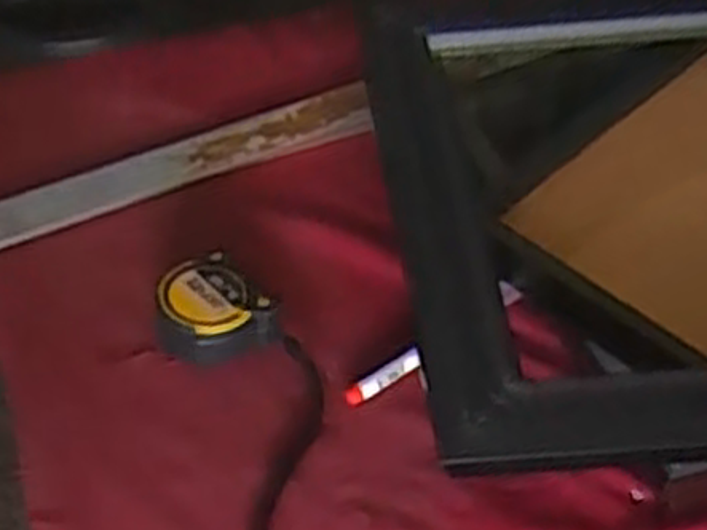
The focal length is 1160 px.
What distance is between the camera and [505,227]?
0.73 metres

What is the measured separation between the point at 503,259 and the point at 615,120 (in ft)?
0.44

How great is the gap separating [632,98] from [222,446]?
0.37 metres

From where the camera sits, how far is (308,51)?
0.94 metres

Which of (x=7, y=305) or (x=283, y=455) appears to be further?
(x=7, y=305)

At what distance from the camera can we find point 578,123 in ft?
2.58

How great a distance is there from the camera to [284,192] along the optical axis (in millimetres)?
816

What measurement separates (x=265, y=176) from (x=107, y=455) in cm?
25.7

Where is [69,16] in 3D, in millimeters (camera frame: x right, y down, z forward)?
(-556, -487, 2238)

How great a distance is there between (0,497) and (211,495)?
3.044ft

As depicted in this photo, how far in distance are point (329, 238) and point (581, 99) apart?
19.0 cm

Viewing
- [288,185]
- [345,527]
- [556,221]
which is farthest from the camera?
[288,185]

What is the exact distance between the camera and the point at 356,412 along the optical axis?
70.1 cm

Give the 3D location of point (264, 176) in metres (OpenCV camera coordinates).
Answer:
(-0.064, -0.063, 0.830)

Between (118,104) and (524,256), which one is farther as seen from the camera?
(118,104)

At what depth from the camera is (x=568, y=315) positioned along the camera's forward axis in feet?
2.46

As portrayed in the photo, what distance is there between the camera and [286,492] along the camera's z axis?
0.65 metres

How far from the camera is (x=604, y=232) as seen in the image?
0.72 metres

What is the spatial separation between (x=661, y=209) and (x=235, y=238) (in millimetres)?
268

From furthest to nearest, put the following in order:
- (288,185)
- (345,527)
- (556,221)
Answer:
(288,185) > (556,221) > (345,527)

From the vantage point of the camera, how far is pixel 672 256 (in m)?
0.72

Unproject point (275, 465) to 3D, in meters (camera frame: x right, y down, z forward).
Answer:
(-0.045, 0.116, 0.667)

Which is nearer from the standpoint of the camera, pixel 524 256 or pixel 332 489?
pixel 332 489
